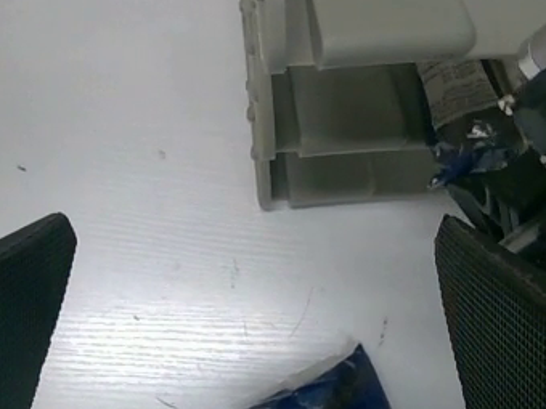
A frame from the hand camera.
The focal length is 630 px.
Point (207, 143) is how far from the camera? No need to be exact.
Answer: Looks like 0.46 m.
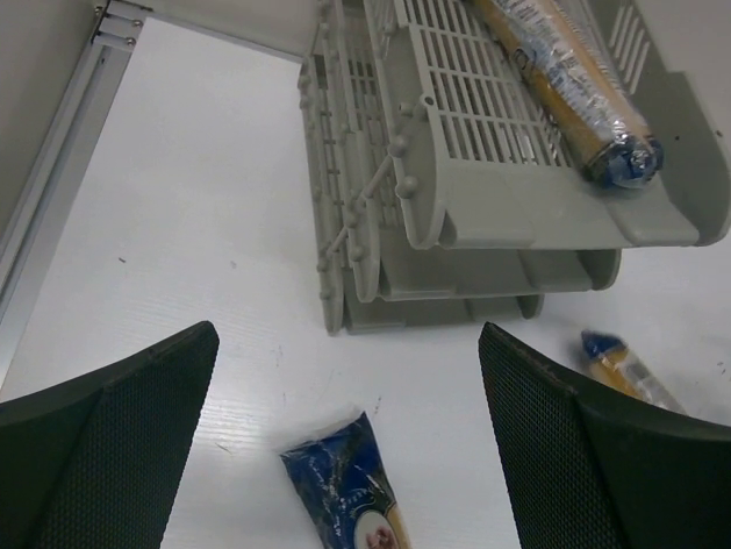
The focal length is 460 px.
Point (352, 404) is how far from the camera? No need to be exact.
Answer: Looks like 0.44 m.
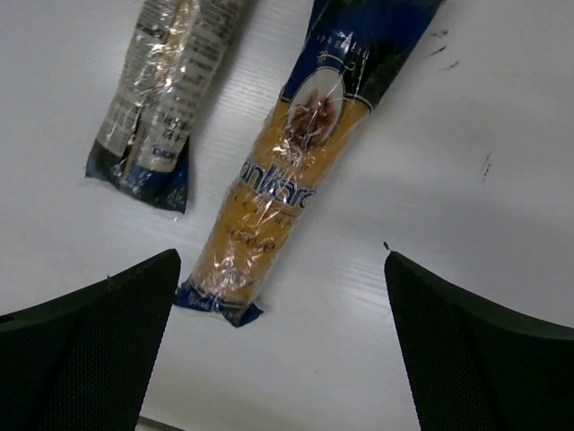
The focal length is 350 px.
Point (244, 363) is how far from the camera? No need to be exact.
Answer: Looks like 0.33 m.
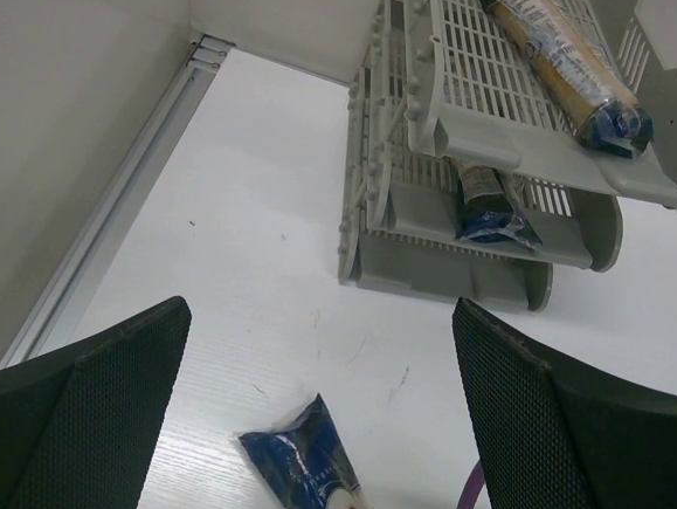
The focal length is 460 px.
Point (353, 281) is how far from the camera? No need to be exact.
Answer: Looks like 0.51 m.
